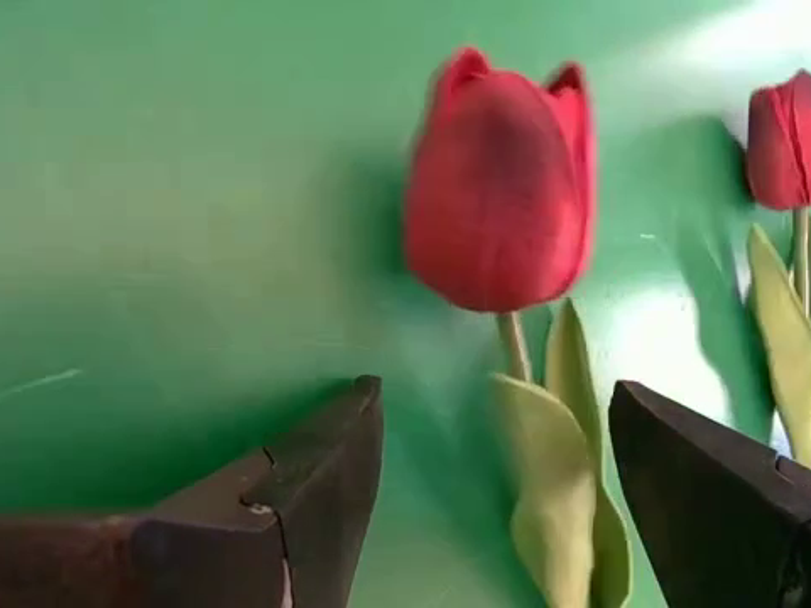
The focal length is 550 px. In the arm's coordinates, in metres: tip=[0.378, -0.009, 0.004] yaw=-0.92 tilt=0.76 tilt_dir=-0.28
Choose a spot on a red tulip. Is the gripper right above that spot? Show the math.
Red tulip: pixel (500, 203)
Going straight down, the gripper lands at: (447, 401)
Gap right in the picture ≈ -0.009 m (measured parallel to the ground, though from here the point appears right of the landing spot)
Gap up in the picture ≈ 0.036 m
Picture right, in the arm's axes = (cos(yaw), sin(yaw)) = (cos(-0.92), sin(-0.92)) = (0.606, -0.796)
Picture up, in the arm's axes = (-sin(yaw), cos(yaw)) = (0.796, 0.606)
Move = gap right × picture right + gap up × picture up = -0.009 × (0.606, -0.796) + 0.036 × (0.796, 0.606) = (0.023, 0.029) m
Target = tip + move = (0.378, -0.009) + (0.023, 0.029) = (0.401, 0.020) m
Length of the move = √(0.023² + 0.029²) = 0.037 m
Lined up (within 0.02 m)? 0.037 ≥ 0.02, so no
